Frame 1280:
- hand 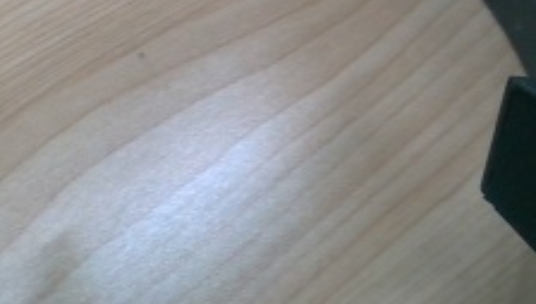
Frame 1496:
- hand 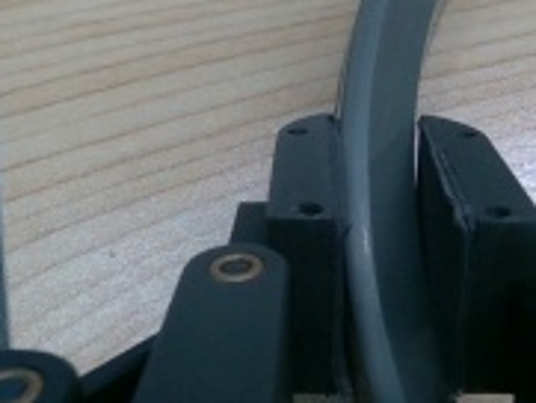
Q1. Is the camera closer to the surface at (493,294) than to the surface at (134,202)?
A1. Yes

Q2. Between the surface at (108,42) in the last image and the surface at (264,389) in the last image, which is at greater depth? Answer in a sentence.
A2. It's the surface at (108,42) in the last image.

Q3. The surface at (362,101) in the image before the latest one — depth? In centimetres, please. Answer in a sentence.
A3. Its depth is about 15.4 cm.

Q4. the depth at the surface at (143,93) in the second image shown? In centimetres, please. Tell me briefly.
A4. About 12.3 cm from the camera.

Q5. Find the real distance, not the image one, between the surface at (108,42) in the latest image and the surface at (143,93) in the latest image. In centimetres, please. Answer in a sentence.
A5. They're about 1.4 cm apart.

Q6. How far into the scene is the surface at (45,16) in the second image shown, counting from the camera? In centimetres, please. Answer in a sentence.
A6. It's roughly 13.1 cm from the lens.

